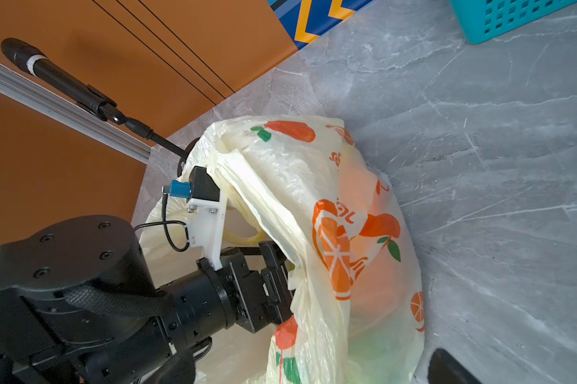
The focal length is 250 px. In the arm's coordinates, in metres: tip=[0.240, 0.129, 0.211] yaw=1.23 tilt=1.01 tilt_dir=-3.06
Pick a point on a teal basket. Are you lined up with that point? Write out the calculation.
Teal basket: pixel (487, 17)
Where the gripper would land if lowered vertically: (413, 346)
Error right in the image ≈ 0.132 m
Error up in the image ≈ 0.302 m
Image right, in the arm's axes = (cos(yaw), sin(yaw)) = (cos(1.23), sin(1.23)) = (0.334, 0.942)
Image up, in the arm's axes = (-sin(yaw), cos(yaw)) = (-0.942, 0.334)
Move = error right · image right + error up · image up = 0.132 · (0.334, 0.942) + 0.302 · (-0.942, 0.334) = (-0.240, 0.225) m
Target = tip + move = (0.240, 0.129) + (-0.240, 0.225) = (0.000, 0.354) m
Distance to move = √((-0.240)² + 0.225²) = 0.329 m
Lined up (within 0.02 m)? 0.329 ≥ 0.02, so no
